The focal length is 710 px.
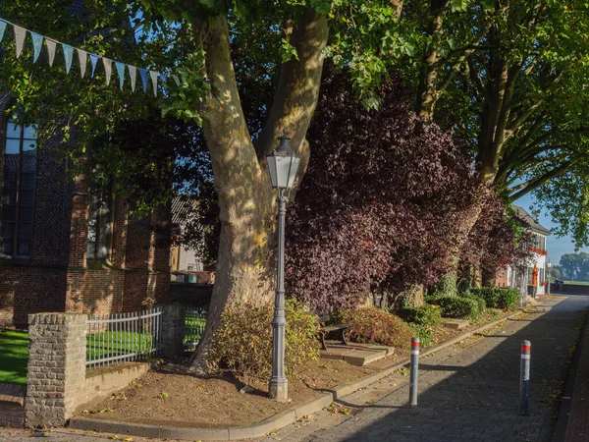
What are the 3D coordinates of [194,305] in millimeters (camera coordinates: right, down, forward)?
(-2264, 1930, 16234)

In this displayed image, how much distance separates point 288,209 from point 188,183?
415cm

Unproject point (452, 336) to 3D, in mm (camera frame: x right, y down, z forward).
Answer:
(4617, 3380, 20938)

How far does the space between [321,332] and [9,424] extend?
6741mm

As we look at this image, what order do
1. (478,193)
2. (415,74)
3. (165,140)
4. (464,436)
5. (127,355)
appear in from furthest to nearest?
(415,74), (478,193), (165,140), (127,355), (464,436)

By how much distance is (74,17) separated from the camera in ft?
51.4

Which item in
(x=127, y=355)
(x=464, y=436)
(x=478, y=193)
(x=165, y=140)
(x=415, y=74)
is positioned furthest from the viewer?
(x=415, y=74)

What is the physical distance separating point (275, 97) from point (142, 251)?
13.2m

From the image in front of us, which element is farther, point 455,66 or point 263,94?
point 455,66

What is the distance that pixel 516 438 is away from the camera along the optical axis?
896 centimetres

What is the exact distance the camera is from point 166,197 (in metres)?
16.5

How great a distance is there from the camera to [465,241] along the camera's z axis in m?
19.5

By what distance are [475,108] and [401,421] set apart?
778 inches

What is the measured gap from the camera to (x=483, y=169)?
2333cm

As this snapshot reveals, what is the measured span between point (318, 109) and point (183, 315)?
16.9 feet

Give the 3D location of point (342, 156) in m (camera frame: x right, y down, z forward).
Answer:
(0.95, -1.28, 14.23)

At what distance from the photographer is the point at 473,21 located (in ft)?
68.7

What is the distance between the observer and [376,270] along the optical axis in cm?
1459

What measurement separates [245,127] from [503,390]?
6.35m

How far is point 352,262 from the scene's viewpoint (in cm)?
1391

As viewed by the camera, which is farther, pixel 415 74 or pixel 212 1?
pixel 415 74

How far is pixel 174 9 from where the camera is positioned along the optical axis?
32.3ft

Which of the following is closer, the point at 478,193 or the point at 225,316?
the point at 225,316
